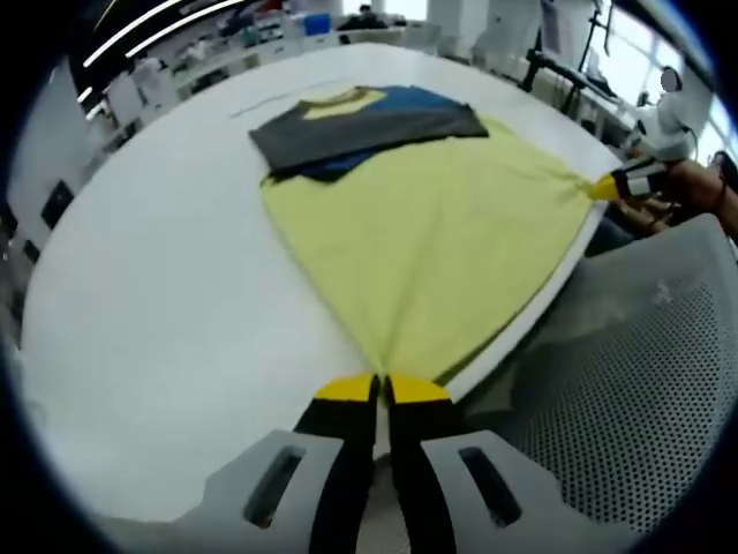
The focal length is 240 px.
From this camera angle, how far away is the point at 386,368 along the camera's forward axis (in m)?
0.13

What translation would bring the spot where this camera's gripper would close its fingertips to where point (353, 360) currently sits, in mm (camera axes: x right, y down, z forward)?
(-13, 4, 19)

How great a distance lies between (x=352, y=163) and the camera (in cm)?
23.5

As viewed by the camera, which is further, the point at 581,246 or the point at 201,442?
the point at 581,246

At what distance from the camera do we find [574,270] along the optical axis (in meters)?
0.18

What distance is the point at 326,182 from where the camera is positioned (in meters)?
0.22

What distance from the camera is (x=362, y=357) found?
0.473 feet

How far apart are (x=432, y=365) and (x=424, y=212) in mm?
122

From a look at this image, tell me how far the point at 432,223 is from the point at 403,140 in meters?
0.14

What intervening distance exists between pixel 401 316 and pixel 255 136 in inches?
12.91

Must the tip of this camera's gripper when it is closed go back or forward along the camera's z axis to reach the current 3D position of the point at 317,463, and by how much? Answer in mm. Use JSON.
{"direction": "back", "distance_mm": 75}

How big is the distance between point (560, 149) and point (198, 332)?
53.9cm

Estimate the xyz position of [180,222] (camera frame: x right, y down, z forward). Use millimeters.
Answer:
(-225, -55, 207)

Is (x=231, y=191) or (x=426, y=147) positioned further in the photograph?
(x=426, y=147)

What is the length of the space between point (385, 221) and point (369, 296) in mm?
67

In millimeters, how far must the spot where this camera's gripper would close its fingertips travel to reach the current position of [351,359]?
24

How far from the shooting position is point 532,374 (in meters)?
0.13

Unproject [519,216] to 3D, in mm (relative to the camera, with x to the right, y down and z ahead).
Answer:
(136, -53, 204)

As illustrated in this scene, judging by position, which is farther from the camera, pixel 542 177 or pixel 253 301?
pixel 542 177

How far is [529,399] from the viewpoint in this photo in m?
0.13

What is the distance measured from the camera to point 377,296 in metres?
0.16

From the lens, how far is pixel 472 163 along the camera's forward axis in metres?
0.24

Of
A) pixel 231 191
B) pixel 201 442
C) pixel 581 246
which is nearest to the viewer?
pixel 201 442

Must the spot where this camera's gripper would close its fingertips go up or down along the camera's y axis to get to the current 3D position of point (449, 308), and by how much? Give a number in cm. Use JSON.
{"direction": "up", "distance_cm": 2.6}

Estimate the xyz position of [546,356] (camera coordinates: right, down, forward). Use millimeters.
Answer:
(122, 62, 140)

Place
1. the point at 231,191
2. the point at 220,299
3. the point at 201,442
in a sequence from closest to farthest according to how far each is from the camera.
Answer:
the point at 201,442, the point at 220,299, the point at 231,191

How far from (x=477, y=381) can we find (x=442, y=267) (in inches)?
3.25
